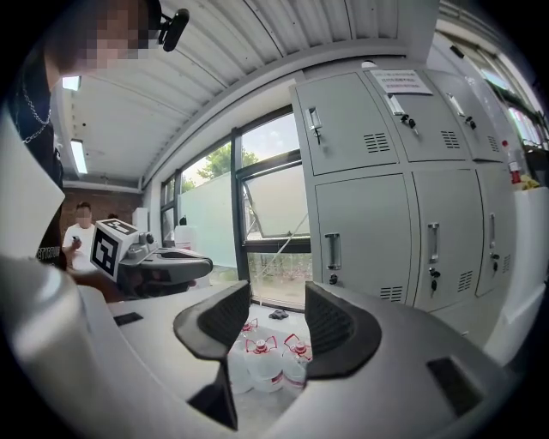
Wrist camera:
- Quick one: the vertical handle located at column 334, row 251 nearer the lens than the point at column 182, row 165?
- yes
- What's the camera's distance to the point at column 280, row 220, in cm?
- ~133.2 cm
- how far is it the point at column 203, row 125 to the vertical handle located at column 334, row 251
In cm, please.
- ~204.5 cm
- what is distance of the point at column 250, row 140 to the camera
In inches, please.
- ~58.6 in
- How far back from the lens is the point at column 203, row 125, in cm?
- ~138.7 cm
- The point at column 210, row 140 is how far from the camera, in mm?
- ~1618 mm
